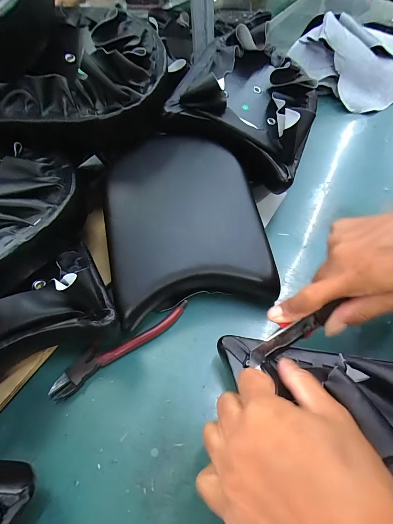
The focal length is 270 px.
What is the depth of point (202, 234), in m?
0.29
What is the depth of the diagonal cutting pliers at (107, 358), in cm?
28.2
